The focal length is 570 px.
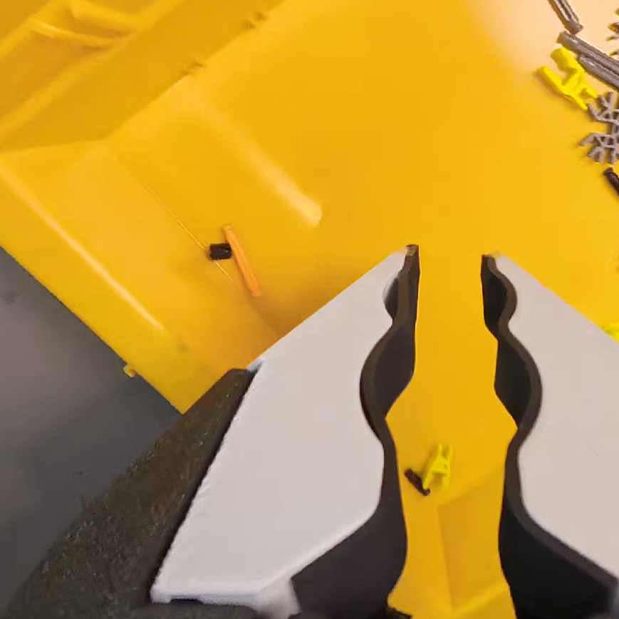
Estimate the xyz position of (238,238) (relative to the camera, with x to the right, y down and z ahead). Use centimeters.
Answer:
(-2.0, -2.3, 20.3)

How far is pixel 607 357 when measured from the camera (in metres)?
0.089

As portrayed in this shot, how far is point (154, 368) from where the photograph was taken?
16.9 cm

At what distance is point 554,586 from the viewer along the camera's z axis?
0.064 meters

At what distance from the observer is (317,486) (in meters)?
0.077

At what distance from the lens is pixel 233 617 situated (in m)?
0.064

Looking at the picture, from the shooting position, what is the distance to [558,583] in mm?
63

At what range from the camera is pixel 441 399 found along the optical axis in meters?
0.219

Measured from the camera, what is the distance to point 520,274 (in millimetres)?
116

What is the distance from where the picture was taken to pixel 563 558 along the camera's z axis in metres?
0.061

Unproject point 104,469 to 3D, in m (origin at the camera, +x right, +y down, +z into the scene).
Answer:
(-0.072, 0.061, 0.245)
